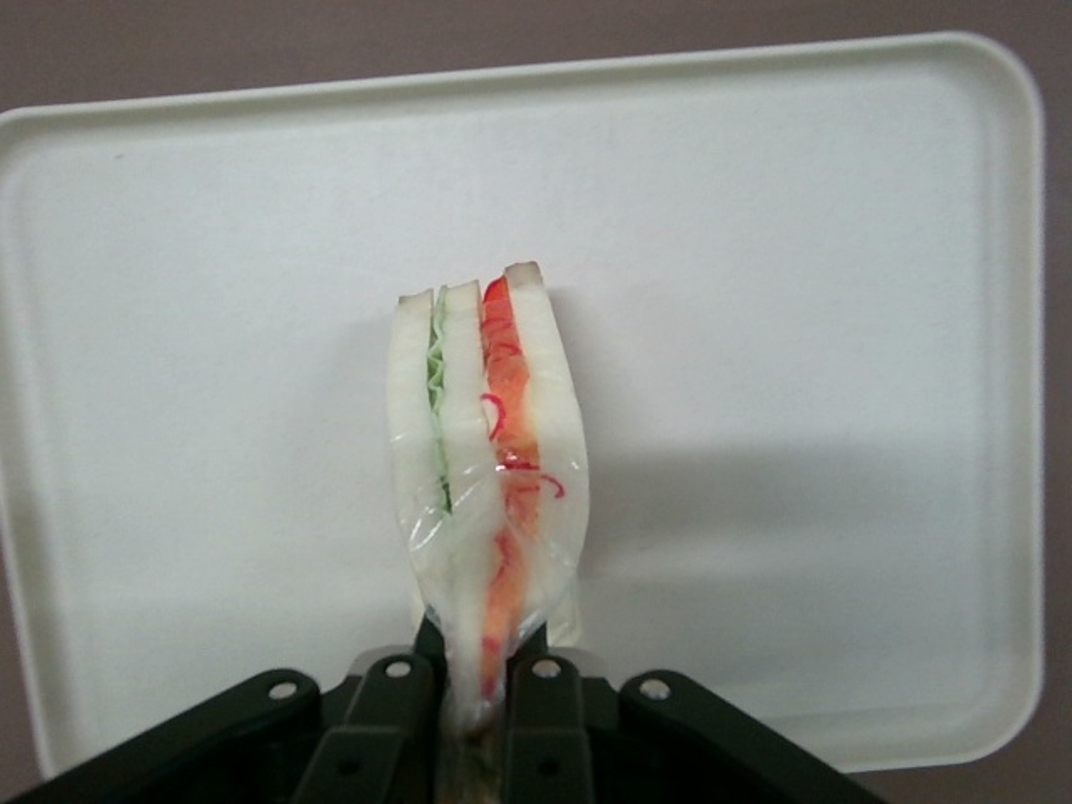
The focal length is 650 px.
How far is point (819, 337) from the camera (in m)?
0.241
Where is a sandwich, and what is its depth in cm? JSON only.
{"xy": [488, 471], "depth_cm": 16.3}
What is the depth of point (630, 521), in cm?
24.7
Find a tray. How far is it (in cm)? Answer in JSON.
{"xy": [804, 253], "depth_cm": 23.8}
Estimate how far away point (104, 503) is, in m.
0.246
